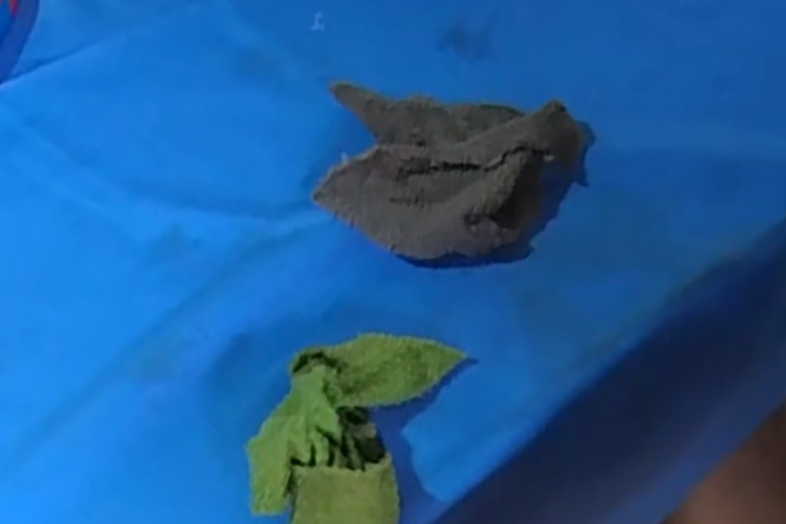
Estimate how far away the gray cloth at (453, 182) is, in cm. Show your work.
Edge pixels: (328, 171), (567, 190)
Actual size ≈ 12.6 cm
Size in the image = sqrt((567 - 328)^2 + (190 - 171)^2) = 240 px
Focal length ≈ 870 px
Distance from the camera = focal length * actual size / size in the image = 870 * 12.6 / 240 = 45.7 cm
